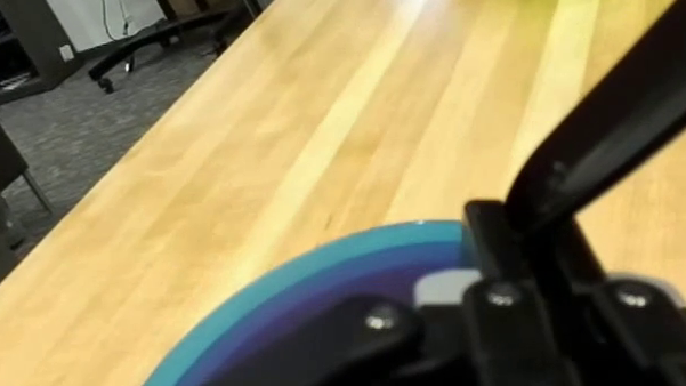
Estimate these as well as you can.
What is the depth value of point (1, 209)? About 9.6 ft.
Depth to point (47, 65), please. About 16.9 ft.
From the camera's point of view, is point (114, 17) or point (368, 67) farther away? Point (114, 17).
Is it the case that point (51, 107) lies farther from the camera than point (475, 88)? Yep.
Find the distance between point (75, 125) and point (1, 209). About 6.2 ft.
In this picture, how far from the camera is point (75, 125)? About 15.5 ft.
